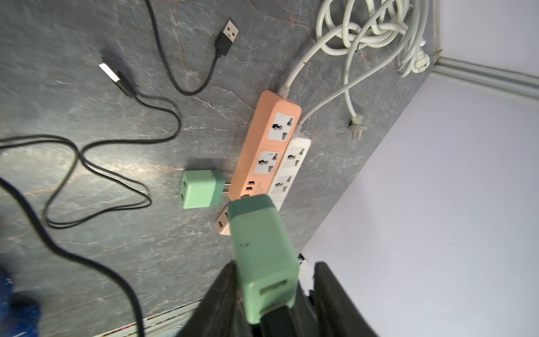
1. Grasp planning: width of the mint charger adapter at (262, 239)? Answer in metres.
0.025 metres
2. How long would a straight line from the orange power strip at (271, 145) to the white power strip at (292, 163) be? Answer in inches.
2.6 inches
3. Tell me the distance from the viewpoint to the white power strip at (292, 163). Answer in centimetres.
29.9 centimetres
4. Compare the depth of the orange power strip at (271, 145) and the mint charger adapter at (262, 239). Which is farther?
the orange power strip
